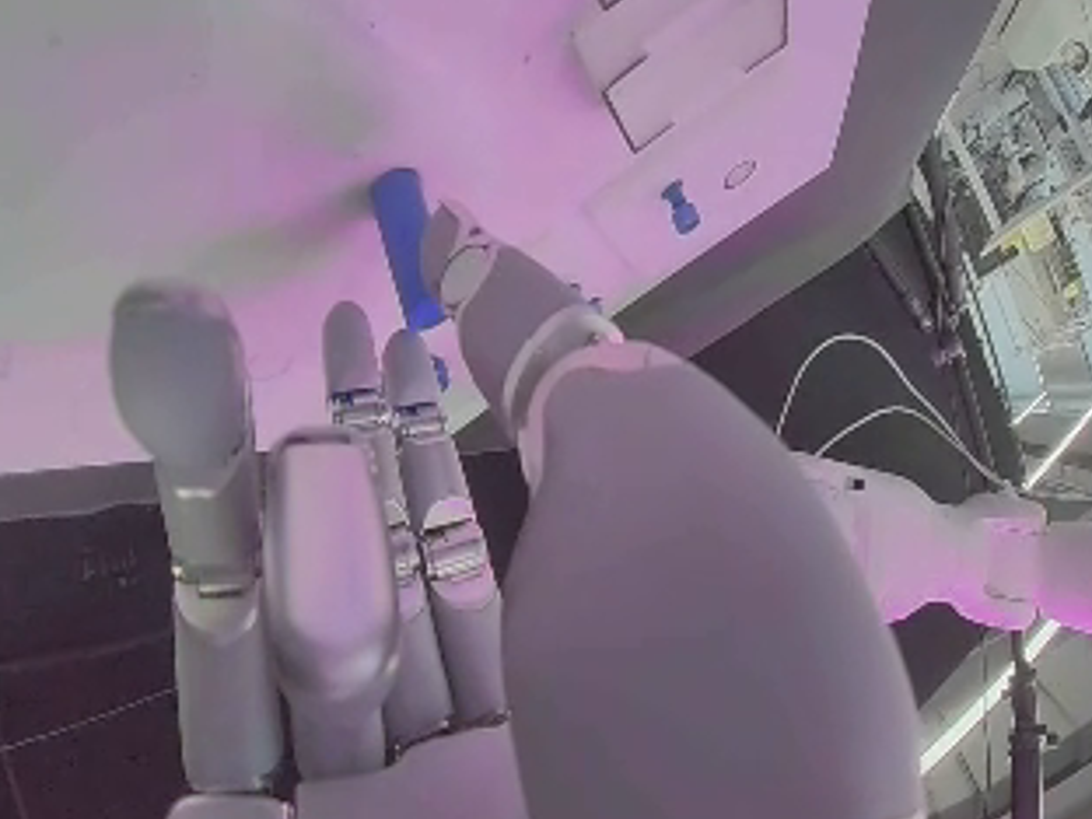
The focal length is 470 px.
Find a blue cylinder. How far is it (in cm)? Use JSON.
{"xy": [397, 197], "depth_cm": 12.8}
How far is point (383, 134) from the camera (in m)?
0.125
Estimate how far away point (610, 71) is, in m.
0.125
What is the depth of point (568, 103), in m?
0.152
